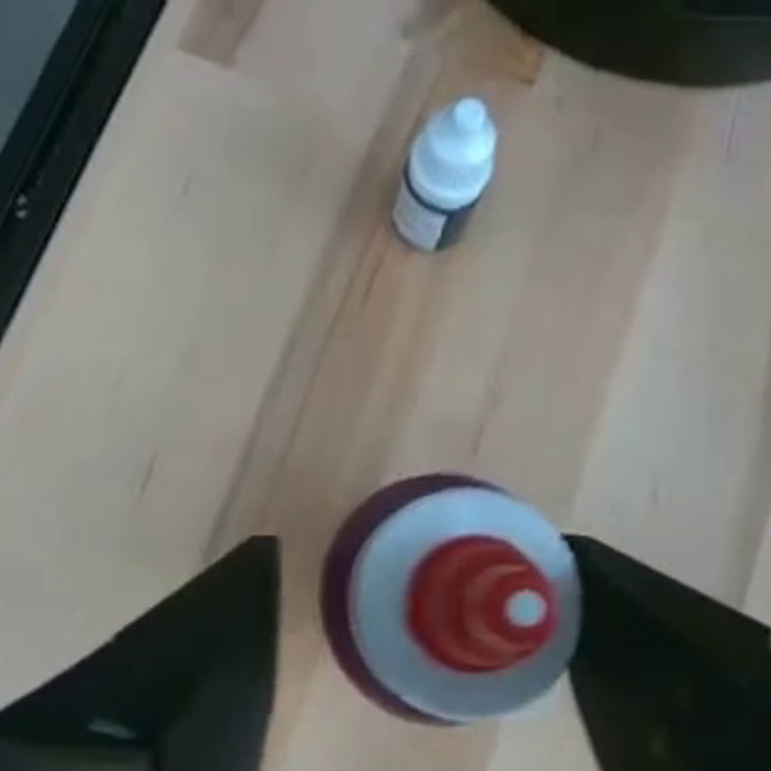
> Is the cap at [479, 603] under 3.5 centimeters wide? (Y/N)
Y.
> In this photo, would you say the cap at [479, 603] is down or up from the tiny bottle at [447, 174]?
Down.
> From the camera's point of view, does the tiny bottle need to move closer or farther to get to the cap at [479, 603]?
Closer.
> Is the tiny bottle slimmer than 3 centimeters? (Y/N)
Y.
